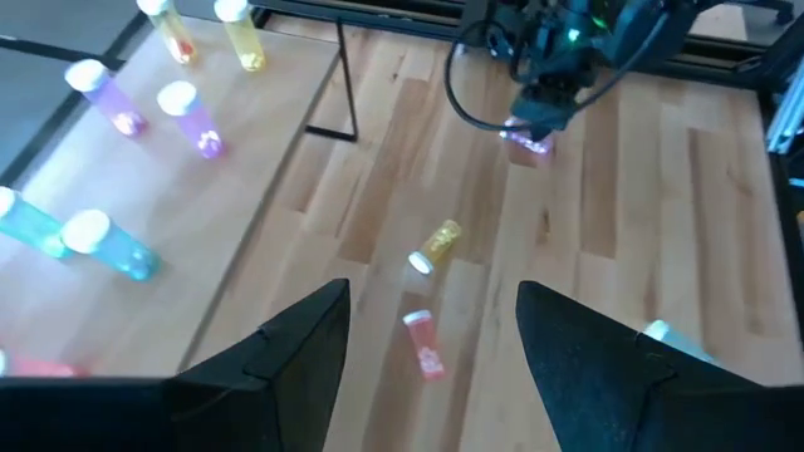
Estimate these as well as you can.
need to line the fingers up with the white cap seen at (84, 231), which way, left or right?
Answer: left
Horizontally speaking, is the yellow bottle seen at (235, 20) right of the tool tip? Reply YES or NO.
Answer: NO
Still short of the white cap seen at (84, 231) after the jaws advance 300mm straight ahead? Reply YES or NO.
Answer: NO
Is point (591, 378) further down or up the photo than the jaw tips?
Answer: down
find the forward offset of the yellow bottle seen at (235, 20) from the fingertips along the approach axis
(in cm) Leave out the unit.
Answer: 28.2
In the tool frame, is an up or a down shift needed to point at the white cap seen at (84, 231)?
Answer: down
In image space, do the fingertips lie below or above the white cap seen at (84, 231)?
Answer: below
